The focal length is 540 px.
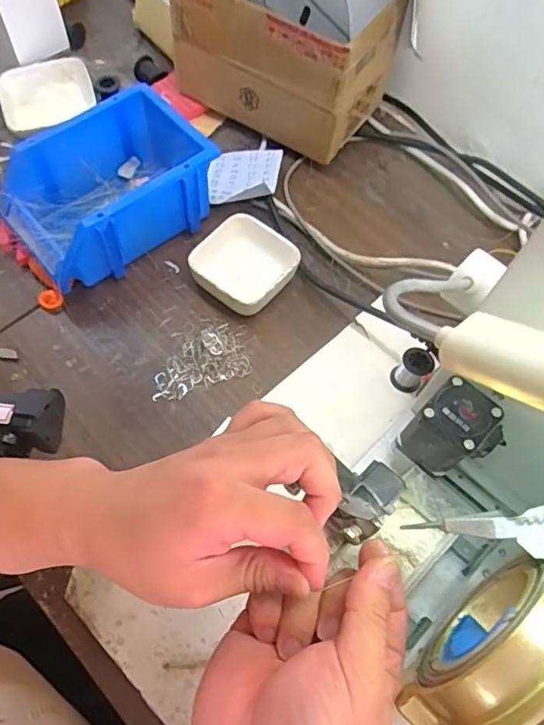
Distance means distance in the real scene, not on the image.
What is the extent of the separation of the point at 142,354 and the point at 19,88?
14.87 inches

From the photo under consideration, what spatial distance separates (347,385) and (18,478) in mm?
284

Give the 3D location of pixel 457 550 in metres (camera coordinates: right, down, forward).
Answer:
(0.137, 0.141, 0.396)

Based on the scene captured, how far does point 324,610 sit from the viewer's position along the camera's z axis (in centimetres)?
26.8

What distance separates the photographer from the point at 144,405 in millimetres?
464

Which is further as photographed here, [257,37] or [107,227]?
[257,37]

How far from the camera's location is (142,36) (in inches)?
28.78

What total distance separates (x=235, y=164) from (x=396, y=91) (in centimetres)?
19.2

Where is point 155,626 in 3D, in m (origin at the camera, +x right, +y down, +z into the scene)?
(-0.086, 0.195, 0.375)

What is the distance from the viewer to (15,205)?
0.505 meters

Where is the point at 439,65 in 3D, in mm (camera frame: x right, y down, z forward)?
(166, -294, 591)

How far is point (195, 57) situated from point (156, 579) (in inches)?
21.22

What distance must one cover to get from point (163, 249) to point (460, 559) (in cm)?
38.6

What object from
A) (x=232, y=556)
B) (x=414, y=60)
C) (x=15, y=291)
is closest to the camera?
(x=232, y=556)

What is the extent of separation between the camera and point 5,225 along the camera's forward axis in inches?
20.79

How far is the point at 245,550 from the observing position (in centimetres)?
26.6

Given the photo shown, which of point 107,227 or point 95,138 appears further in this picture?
point 95,138

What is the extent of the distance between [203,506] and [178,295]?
1.039 feet

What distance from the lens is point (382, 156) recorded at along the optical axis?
62.5 centimetres

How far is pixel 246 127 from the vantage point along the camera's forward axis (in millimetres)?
624

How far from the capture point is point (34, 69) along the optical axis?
64.5 centimetres

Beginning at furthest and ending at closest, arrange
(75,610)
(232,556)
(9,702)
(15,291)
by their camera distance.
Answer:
(15,291) → (75,610) → (9,702) → (232,556)

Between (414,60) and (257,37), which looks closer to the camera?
(257,37)
